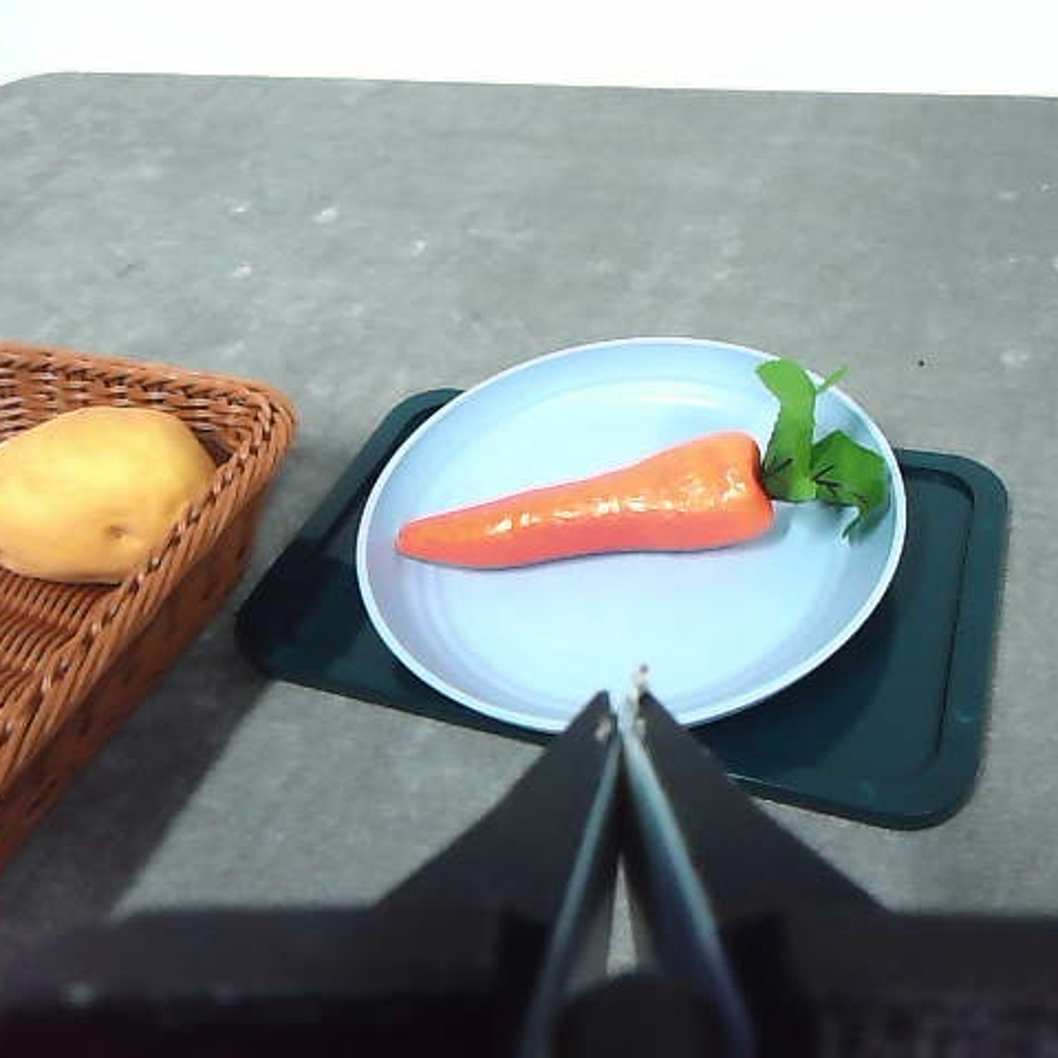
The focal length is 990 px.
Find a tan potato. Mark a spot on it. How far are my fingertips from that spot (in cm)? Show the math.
Where the fingertips would meet: pixel (629, 764), depth ≈ 12.3 cm
Tan potato: pixel (87, 494), depth ≈ 34.9 cm
Forward = object depth - fingertip depth = 34.9 - 12.3 = 22.6 cm
Right of the fingertips ≈ -18.8 cm
Down from the fingertips ≈ -4.1 cm
Total distance = sqrt(forward^2 + right^2 + down^2) = sqrt(22.6^2 + (-18.8)^2 + (-4.1)^2) = 29.7 cm
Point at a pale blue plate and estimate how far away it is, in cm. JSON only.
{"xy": [563, 640], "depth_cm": 35.4}
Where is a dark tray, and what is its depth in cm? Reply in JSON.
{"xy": [937, 728], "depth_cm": 31.7}
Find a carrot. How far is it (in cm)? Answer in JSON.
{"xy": [598, 503], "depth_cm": 35.8}
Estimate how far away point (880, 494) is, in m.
0.35
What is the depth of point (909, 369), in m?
0.46
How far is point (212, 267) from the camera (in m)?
0.60
